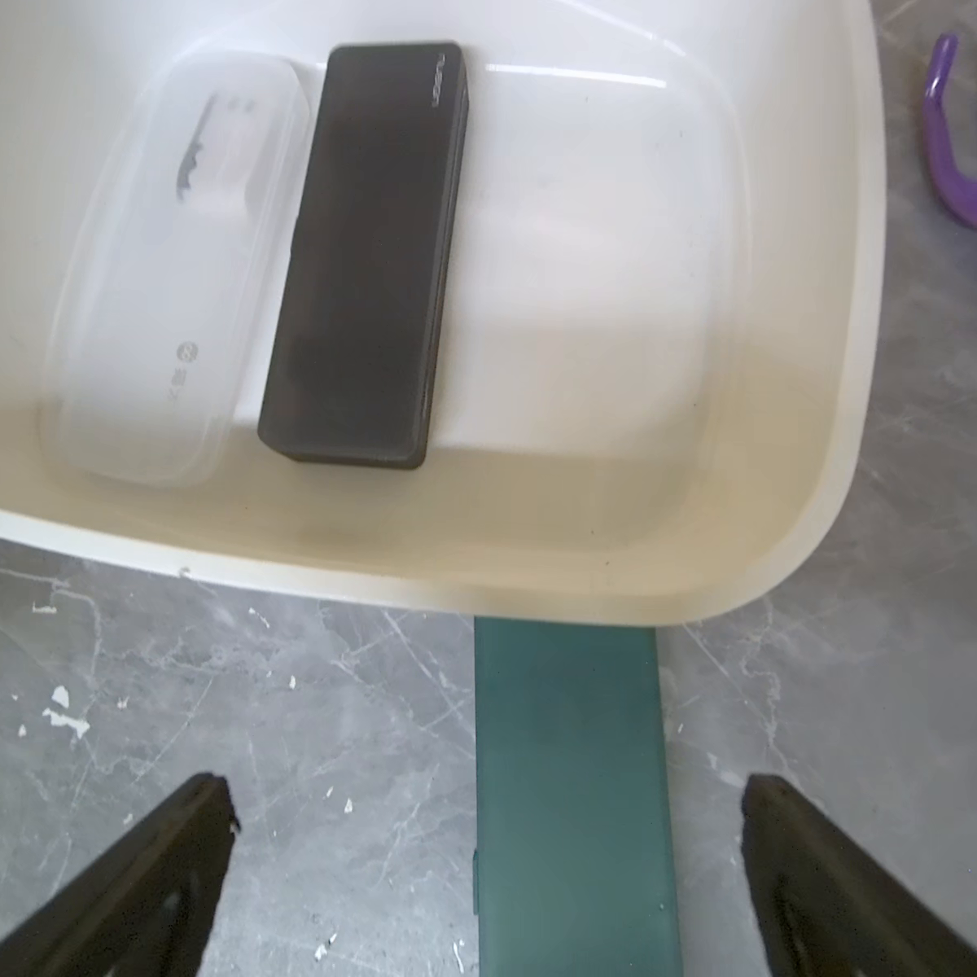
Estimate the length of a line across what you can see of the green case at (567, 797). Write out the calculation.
Real size ≈ 6.8 cm
Edges: (477, 797), (667, 797)
Size in pixels = 667 − 477 = 190 px
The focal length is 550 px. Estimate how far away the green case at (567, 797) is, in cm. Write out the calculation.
Distance from the camera = focal length × real size / size in pixels = 550 × 6.8 / 190 = 19.7 cm
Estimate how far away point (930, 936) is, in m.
0.063
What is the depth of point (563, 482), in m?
0.245
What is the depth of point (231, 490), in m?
0.259
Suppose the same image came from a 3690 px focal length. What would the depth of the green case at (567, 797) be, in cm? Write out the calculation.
Distance from the camera = focal length × real size / size in pixels = 3690 × 6.8 / 190 = 132.1 cm
